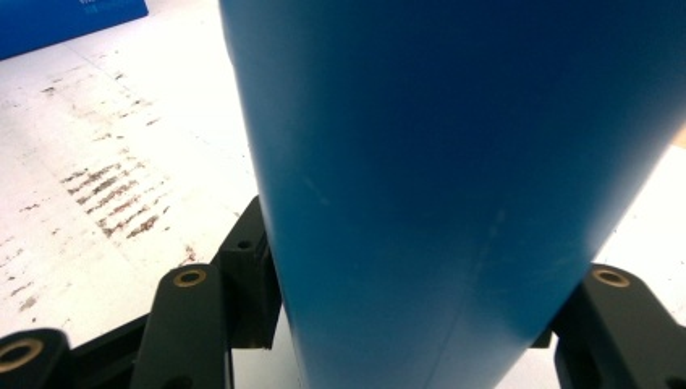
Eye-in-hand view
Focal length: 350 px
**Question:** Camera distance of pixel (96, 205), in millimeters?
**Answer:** Pixel (96, 205) appears at a camera distance of 192 millimeters.

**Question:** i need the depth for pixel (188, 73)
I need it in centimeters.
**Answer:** The estimated depth of pixel (188, 73) from the camera is 29 centimeters.

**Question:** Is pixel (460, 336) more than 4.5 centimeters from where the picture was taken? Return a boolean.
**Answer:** true

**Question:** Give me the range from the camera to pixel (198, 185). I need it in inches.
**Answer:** Pixel (198, 185) lies at roughly 8 inches from the camera.

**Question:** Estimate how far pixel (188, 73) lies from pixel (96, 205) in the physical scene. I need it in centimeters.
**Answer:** Pixel (188, 73) lies at a distance from pixel (96, 205) of about 14 centimeters.

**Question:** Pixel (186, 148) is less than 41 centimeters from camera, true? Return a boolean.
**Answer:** true

